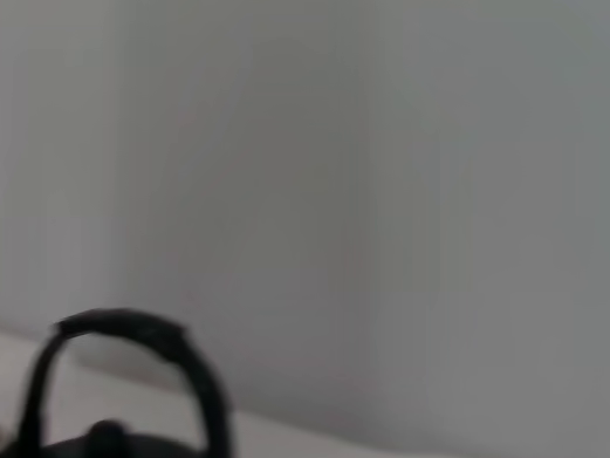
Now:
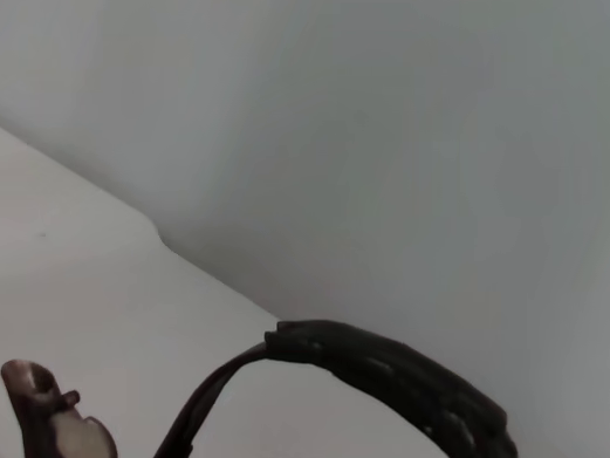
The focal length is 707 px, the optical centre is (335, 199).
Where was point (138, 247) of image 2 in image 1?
[64, 376]
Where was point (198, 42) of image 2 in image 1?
[82, 206]
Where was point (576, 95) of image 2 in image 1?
[335, 169]
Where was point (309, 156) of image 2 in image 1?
[180, 266]
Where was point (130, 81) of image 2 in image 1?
[39, 251]
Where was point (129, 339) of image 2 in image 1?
[55, 433]
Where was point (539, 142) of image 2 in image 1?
[323, 207]
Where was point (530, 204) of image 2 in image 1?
[332, 252]
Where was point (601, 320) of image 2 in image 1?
[398, 320]
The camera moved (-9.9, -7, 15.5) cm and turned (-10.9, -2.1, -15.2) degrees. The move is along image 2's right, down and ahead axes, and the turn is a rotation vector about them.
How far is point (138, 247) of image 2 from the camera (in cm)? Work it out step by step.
Same point in image 1: (64, 376)
Lens distortion: small
With the camera's turn undone = (64, 376) rotated by (10.9, 2.1, 15.2) degrees = (80, 167)
Parallax in y = 167 - 247 = -80 px
Pixels from centre = 167 - 199 = -32 px
Depth = (focal length * move down - pixels from centre * move ahead) / parallax = (707 * (-7) - (-32) * 15.5) / (-80) = (-4949 - (-496)) / (-80) = -4453 / (-80) = 55.7 cm
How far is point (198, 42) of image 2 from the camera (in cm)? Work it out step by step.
Same point in image 1: (82, 206)
Lens distortion: small
With the camera's turn undone = (82, 206) rotated by (10.9, 2.1, 15.2) degrees = (130, 8)
Parallax in x = 130 - 198 = -68 px
Pixels from centre = 130 - 335 = -205 px
Depth = (focal length * move right - pixels from centre * move ahead) / parallax = (707 * (-9.9) - (-205) * 15.5) / (-68) = (-6999.3 - (-3177.5)) / (-68) = -3821.8 / (-68) = 56.2 cm
